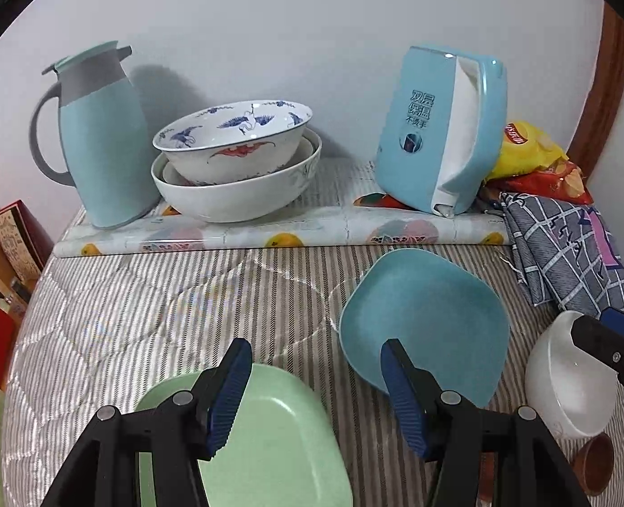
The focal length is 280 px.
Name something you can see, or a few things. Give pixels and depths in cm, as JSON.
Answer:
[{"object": "green plate", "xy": [272, 456], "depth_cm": 15.2}]

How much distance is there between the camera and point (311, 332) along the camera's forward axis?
0.23 metres

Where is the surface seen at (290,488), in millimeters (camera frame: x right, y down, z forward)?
(-15, 158, 137)

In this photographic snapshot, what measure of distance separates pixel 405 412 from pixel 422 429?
0.047ft

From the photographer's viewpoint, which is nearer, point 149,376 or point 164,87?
point 149,376

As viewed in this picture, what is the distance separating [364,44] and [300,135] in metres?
0.19

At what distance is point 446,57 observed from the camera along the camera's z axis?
0.20 meters

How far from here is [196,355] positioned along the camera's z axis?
0.21 m

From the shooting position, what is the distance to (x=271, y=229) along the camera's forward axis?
0.28 m

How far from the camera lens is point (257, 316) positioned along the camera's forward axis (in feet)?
0.78

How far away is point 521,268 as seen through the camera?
261mm

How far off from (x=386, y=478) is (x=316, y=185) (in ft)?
1.11

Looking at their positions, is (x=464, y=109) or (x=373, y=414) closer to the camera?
(x=373, y=414)

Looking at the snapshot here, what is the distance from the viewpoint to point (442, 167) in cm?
26.9

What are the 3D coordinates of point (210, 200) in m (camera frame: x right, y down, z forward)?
(-0.092, -0.049, 0.235)

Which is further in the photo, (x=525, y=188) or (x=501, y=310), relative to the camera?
(x=525, y=188)

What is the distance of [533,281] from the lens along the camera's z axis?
24.0 cm

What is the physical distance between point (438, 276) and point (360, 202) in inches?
5.63
